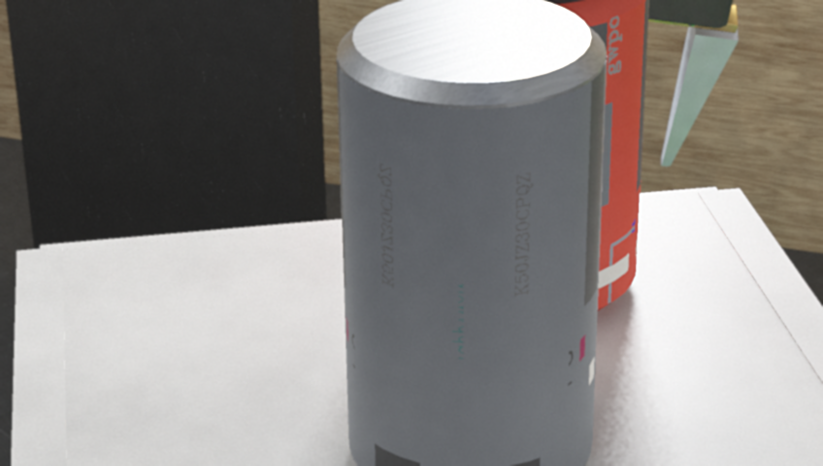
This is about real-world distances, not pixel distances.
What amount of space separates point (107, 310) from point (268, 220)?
2071 mm

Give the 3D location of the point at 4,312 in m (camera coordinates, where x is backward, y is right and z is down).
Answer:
(-3.168, -0.655, 0.127)

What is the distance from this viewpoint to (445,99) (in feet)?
1.489

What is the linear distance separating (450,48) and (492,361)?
7.8 centimetres

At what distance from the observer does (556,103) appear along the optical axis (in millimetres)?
459

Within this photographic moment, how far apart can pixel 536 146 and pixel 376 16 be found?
0.060 metres

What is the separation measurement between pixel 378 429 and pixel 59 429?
0.323ft

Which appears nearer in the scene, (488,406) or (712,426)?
(488,406)

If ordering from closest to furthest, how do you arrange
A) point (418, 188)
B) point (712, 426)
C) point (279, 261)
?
point (418, 188) < point (712, 426) < point (279, 261)

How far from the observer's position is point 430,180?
0.464 m

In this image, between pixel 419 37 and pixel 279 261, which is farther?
pixel 279 261

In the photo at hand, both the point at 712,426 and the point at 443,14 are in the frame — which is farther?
the point at 712,426

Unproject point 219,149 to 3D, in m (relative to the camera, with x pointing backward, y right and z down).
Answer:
(-2.713, -0.264, -0.114)

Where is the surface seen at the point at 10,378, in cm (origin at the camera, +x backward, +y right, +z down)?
(-299.0, -61.0, 22.0)

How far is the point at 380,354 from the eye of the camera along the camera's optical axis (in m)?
0.495

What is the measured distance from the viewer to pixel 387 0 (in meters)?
3.363

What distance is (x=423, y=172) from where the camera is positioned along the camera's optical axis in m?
0.463

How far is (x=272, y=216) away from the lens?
8.743 feet

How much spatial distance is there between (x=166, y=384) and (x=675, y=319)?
0.509 feet

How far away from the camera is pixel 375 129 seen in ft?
1.530

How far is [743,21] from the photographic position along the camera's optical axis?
3172 mm

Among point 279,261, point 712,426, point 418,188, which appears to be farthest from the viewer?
point 279,261

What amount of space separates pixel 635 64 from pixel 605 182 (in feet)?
0.116
